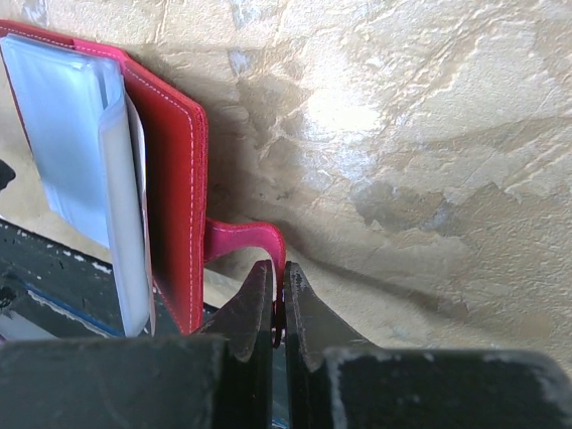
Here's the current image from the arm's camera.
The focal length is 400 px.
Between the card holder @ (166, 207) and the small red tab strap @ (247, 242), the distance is 3.3 cm.
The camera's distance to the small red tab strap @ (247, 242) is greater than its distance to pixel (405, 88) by 4.3 cm.
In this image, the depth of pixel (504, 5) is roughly 9.1 cm.
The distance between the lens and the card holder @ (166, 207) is 14.0 cm.
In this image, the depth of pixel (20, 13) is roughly 18.1 cm.
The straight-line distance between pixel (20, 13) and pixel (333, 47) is 15.7 cm.
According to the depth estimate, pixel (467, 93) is 10.3 cm from the camera.
